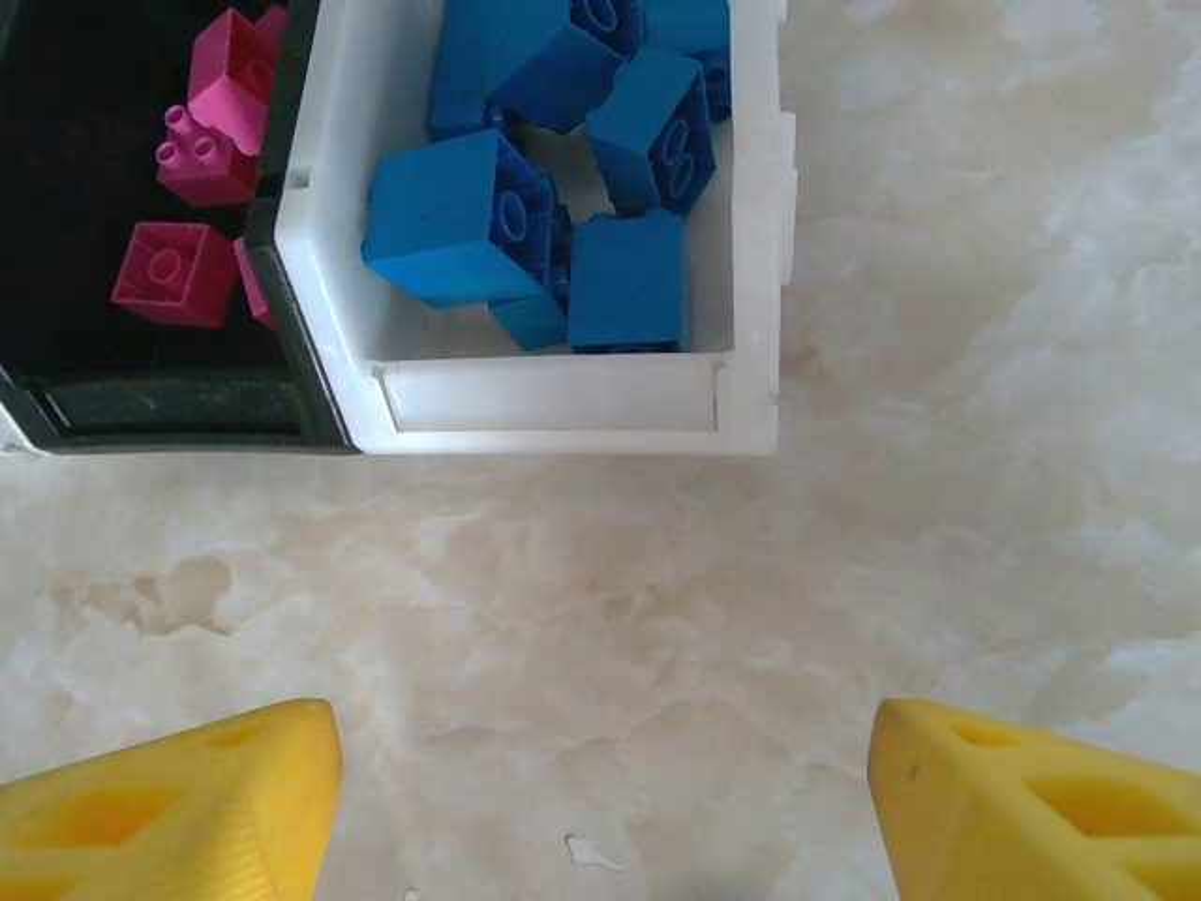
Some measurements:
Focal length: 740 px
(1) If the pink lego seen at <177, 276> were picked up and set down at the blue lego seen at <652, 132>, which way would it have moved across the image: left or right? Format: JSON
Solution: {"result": "right"}
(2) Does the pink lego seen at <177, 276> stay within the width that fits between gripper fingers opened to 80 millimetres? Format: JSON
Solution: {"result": true}
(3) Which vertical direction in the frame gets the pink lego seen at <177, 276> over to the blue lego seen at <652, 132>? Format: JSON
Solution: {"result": "up"}
